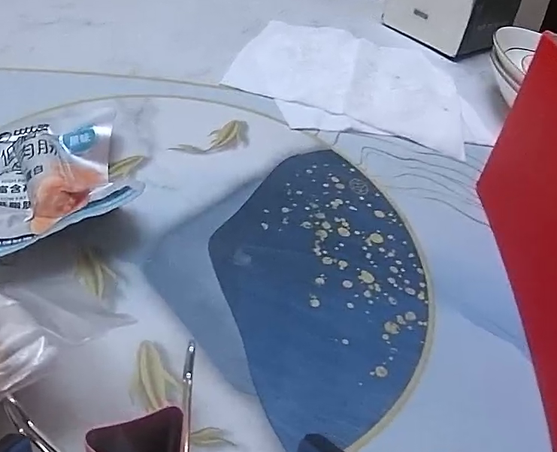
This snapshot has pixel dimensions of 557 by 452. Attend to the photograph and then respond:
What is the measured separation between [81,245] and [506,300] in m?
0.205

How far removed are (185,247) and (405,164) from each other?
0.518 ft

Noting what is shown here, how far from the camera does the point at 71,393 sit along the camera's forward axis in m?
0.178

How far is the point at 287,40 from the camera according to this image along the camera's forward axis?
433 millimetres

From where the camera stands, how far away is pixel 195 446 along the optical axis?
17.4 centimetres

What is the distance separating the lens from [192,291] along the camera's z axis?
225 mm

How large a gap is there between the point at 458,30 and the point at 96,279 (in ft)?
1.348

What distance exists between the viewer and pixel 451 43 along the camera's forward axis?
1.608 feet

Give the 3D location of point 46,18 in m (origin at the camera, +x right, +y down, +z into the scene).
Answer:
(-0.183, -0.180, 0.416)

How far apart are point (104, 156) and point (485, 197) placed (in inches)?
8.53

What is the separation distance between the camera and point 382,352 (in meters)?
0.222

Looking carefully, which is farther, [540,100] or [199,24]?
[199,24]

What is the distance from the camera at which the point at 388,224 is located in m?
0.287

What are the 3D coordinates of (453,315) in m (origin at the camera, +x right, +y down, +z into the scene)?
(0.082, 0.038, 0.248)

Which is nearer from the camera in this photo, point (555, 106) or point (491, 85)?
point (555, 106)

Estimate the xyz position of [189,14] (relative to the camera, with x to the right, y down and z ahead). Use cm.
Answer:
(-6.9, -18.4, 45.7)

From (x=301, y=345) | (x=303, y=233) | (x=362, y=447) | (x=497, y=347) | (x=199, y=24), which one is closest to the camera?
(x=362, y=447)

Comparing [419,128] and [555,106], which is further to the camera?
[419,128]

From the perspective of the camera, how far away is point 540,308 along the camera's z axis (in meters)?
0.243

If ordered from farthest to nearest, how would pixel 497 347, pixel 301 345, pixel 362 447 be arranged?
pixel 497 347, pixel 301 345, pixel 362 447

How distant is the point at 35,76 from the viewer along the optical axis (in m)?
0.338

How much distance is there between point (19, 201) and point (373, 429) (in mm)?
179

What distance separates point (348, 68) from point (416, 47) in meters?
0.128
